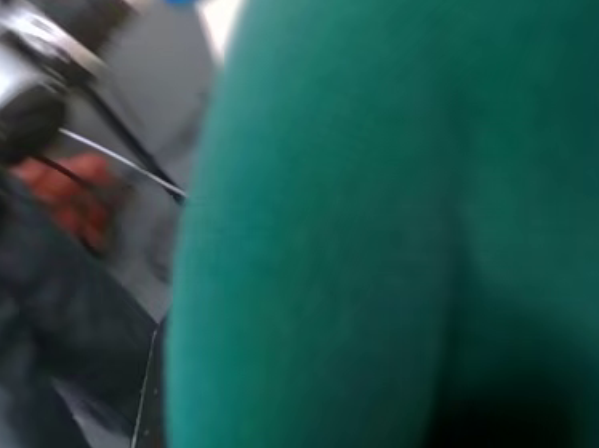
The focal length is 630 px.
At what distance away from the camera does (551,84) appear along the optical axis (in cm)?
6.1

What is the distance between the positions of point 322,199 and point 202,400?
0.077 ft

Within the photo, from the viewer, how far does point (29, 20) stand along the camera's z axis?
375mm

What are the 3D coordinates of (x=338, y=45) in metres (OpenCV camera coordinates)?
(0.004, -0.019, 0.066)

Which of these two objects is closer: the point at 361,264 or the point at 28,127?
the point at 361,264

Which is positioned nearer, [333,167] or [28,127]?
[333,167]

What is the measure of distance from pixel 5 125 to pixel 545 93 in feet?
1.20

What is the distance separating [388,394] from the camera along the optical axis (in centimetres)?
6.5

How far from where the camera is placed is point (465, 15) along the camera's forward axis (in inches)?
2.53

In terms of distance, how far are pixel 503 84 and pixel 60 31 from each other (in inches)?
14.74

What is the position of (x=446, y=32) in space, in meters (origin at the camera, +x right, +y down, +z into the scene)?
(0.015, -0.020, 0.065)

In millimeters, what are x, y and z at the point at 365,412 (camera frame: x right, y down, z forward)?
(6, 18, 64)

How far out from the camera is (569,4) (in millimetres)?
61

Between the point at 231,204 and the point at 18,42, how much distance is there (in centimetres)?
36.9

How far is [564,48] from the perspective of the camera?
0.06 m

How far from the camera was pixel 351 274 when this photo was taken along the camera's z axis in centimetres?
6.0

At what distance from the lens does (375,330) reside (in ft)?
0.20

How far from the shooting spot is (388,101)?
64 mm
